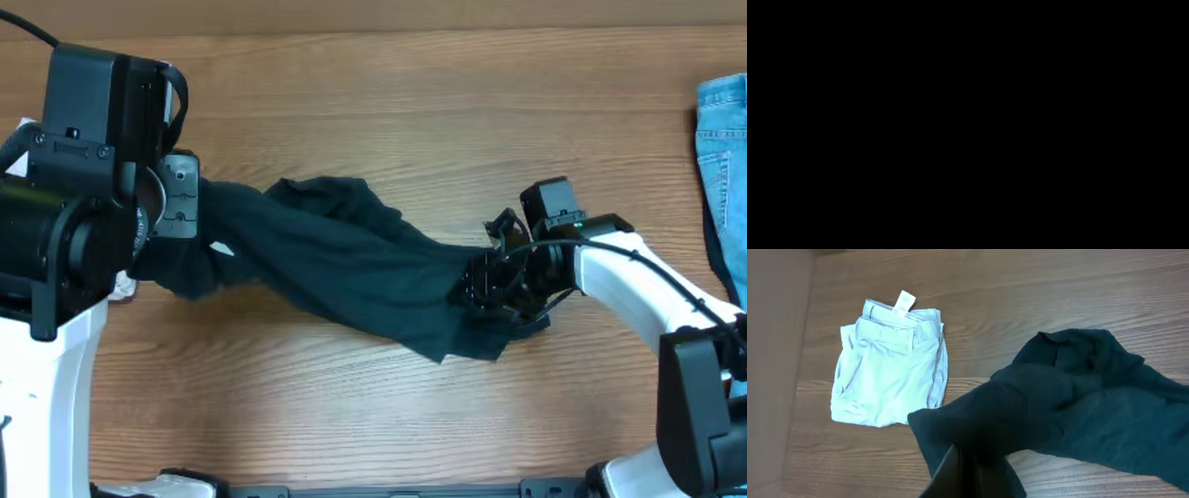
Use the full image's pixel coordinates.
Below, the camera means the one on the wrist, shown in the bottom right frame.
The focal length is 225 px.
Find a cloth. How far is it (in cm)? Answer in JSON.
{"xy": [1072, 408], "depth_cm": 37.9}
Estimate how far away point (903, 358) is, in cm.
49.7
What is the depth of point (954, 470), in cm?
6.8
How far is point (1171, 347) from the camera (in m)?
0.419
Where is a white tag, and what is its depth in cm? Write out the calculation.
Pixel: (904, 302)
Opposite edges: (899, 314), (909, 293)
Apparent span = √((909 − 899)² + (314 − 293)²) = 23 px
Actual span ≈ 5.5 cm
Distance from the camera = focal length × actual span ÷ apparent span = 225 × 5.5 ÷ 23 = 53.8 cm
